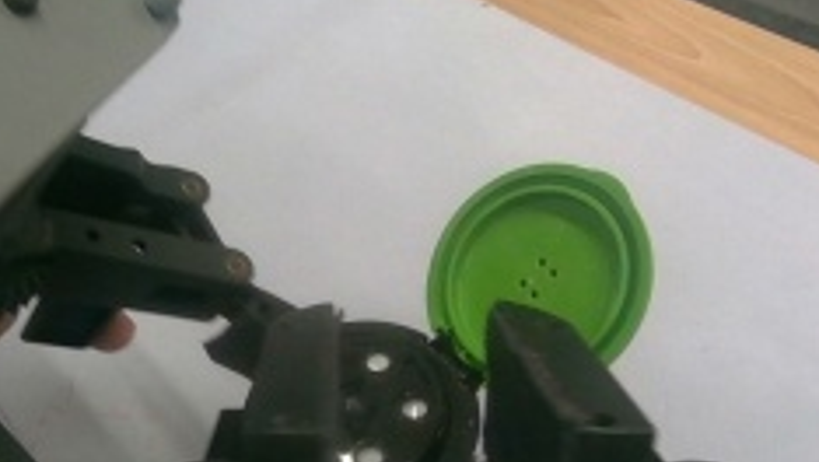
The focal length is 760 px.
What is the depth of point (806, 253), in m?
0.269
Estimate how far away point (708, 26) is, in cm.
38.6
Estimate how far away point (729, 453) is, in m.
0.229
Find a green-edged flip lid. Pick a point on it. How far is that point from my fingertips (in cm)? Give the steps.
Where the fingertips would meet: at (405, 369), depth ≈ 11.2 cm
Green-edged flip lid: at (544, 243), depth ≈ 13.5 cm
Ahead = object depth - fingertip depth = 13.5 - 11.2 = 2.3 cm
Right of the fingertips ≈ 2.6 cm
Down from the fingertips ≈ -2.1 cm
Distance = √(ahead² + right² + down²) = √(2.3² + 2.6² + (-2.1)²) = 4.1 cm
